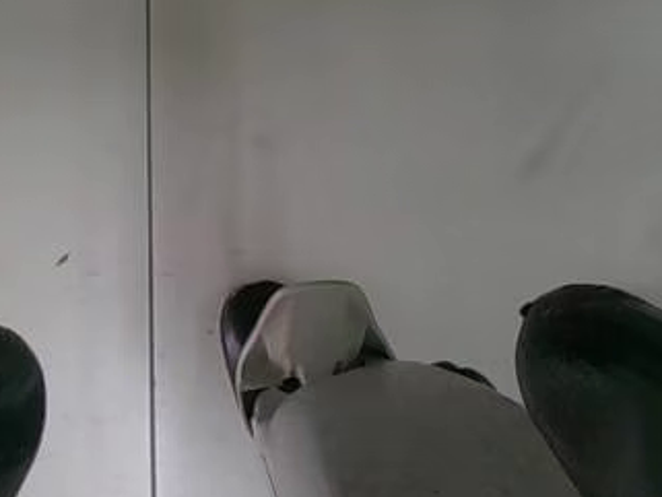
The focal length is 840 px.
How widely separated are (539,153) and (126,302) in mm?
328

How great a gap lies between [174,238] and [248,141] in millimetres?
89

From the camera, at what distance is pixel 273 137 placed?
0.618 meters

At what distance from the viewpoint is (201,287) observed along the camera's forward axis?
0.610m

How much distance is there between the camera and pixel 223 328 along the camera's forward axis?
60.7cm

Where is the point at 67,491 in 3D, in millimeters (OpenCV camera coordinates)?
(-192, 178, 585)

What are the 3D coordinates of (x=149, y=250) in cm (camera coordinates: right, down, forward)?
(-13.1, 0.1, 59.8)

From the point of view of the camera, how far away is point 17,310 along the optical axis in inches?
22.68

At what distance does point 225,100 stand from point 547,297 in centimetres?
52.7

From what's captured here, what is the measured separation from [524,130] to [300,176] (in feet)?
0.573

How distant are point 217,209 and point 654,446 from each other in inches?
21.46

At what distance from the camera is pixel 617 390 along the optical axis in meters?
0.086

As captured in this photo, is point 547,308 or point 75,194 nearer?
point 547,308

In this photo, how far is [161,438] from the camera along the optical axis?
0.604 metres

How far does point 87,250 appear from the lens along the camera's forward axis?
1.919 ft

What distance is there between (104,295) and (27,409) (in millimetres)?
512

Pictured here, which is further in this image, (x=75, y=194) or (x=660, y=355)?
(x=75, y=194)

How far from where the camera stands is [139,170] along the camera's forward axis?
0.593 m

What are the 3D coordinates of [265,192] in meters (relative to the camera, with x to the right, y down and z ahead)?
(-0.049, -0.040, 0.618)

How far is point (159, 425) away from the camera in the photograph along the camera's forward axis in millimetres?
603
